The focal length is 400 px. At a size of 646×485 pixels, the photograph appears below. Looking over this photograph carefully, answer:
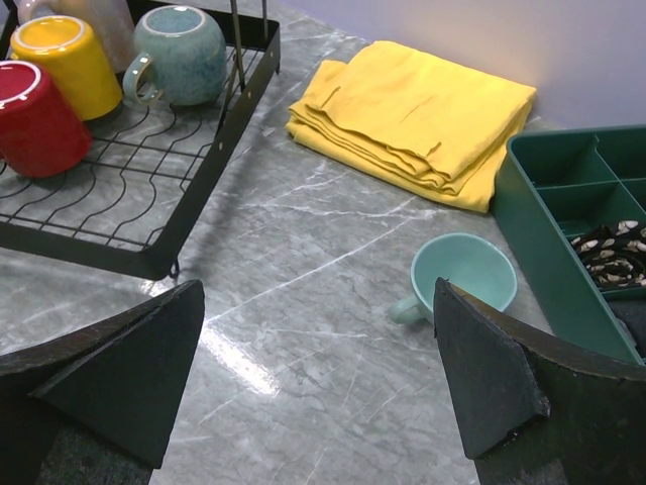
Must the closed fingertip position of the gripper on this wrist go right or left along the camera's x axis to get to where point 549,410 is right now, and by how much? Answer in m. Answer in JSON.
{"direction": "right", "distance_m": 0.044}

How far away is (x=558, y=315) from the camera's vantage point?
0.366m

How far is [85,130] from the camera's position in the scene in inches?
17.50

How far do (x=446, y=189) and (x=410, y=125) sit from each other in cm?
10.0

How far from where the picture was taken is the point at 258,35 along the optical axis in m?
0.571

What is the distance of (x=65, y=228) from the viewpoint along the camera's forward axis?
1.338ft

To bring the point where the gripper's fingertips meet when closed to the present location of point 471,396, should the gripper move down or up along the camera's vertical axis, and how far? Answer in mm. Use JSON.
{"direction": "down", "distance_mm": 23}

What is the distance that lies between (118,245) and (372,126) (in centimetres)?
32.0

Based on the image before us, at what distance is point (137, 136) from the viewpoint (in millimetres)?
503

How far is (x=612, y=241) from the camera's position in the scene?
1.218ft

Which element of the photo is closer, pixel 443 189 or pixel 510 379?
pixel 510 379

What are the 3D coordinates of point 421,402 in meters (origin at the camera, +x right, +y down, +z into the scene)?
(0.078, 0.138, 0.338)

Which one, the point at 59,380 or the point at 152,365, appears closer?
the point at 59,380

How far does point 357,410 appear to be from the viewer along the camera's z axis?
0.331 m

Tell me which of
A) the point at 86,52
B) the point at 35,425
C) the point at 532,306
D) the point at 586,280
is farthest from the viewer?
the point at 86,52

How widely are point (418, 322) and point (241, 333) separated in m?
0.167

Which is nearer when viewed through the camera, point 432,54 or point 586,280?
point 586,280

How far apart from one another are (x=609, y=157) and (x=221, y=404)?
0.499 metres

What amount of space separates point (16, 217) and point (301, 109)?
0.339 metres

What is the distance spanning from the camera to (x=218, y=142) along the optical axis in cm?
42.6

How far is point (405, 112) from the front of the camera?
0.510 metres

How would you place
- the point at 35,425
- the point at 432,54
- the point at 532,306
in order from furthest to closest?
the point at 432,54 → the point at 532,306 → the point at 35,425

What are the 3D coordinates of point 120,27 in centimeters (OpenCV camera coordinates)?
(-27.1, -27.5, 50.7)

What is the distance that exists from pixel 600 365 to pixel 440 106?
20.13 inches

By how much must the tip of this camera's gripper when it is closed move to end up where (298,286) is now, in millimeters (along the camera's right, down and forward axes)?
(-27, 27, 246)

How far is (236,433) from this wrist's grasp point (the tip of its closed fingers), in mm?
226

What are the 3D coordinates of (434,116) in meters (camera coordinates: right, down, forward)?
(0.135, -0.161, 0.514)
